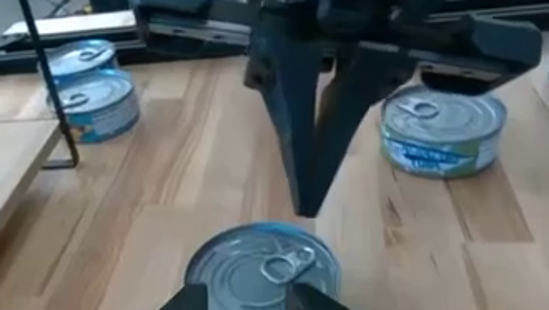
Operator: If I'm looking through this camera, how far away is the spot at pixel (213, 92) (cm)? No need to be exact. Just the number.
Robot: 56
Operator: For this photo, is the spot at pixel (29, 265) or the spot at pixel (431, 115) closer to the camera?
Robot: spot at pixel (29, 265)
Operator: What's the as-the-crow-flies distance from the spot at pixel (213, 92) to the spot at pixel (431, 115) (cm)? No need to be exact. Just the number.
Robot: 23
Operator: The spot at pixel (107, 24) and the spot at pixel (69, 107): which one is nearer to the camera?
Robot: spot at pixel (69, 107)
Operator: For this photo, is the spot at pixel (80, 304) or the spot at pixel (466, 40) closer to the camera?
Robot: spot at pixel (466, 40)
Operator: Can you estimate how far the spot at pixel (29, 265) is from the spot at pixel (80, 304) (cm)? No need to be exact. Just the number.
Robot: 6
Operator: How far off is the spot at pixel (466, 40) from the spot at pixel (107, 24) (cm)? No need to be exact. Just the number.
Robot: 57
